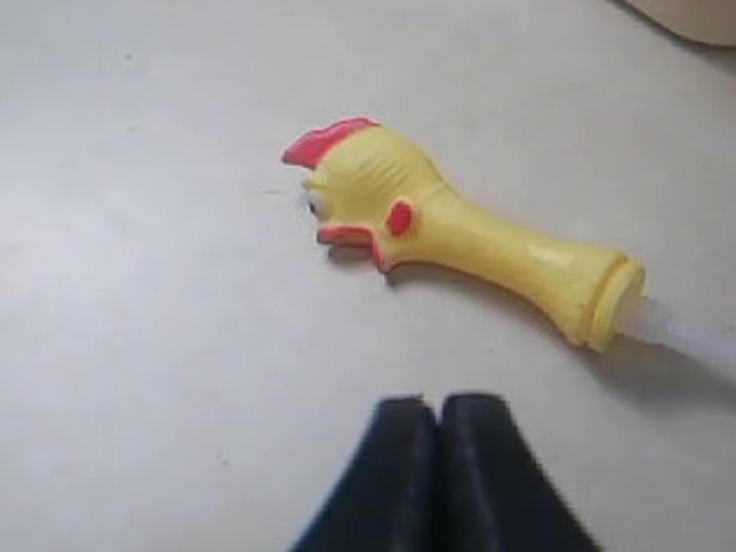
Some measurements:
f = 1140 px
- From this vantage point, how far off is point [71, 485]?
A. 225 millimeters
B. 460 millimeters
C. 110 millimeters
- B
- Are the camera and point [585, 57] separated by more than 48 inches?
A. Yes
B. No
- B
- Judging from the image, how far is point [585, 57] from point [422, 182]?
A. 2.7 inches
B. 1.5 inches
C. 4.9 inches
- C
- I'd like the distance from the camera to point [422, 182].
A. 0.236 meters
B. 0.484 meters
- B
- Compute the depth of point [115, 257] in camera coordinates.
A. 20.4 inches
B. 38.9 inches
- A
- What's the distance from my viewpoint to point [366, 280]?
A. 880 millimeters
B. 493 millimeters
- B
